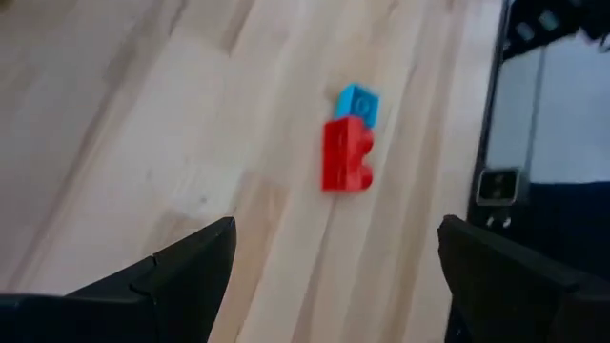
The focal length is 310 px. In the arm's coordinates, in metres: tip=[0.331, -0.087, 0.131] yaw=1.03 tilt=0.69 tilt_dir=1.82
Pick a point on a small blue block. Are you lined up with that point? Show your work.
Small blue block: at (358, 100)
Spot straight below the gripper: (227, 219)
Offset right in the image ≈ 0.108 m
Offset up in the image ≈ 0.104 m
Image right, in the arm's axes = (cos(yaw), sin(yaw)) = (cos(1.03), sin(1.03)) = (0.515, 0.857)
Image up, in the arm's axes = (-sin(yaw), cos(yaw)) = (-0.857, 0.515)
Move = offset right · image right + offset up · image up = 0.108 · (0.515, 0.857) + 0.104 · (-0.857, 0.515) = (-0.034, 0.146) m
New position = tip + move = (0.331, -0.087) + (-0.034, 0.146) = (0.297, 0.059) m
Length of the move = √((-0.034)² + 0.146²) = 0.150 m
Lined up (within 0.02 m)? 0.150 ≥ 0.02, so no
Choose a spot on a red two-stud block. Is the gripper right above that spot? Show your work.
Red two-stud block: at (348, 136)
Spot straight below the gripper: (227, 219)
Offset right in the image ≈ 0.089 m
Offset up in the image ≈ 0.067 m
Image right, in the arm's axes = (cos(yaw), sin(yaw)) = (cos(1.03), sin(1.03)) = (0.515, 0.857)
Image up, in the arm's axes = (-sin(yaw), cos(yaw)) = (-0.857, 0.515)
Move = offset right · image right + offset up · image up = 0.089 · (0.515, 0.857) + 0.067 · (-0.857, 0.515) = (-0.012, 0.111) m
New position = tip + move = (0.331, -0.087) + (-0.012, 0.111) = (0.319, 0.024) m
Length of the move = √((-0.012)² + 0.111²) = 0.112 m
Lined up (within 0.02 m)? 0.112 ≥ 0.02, so no
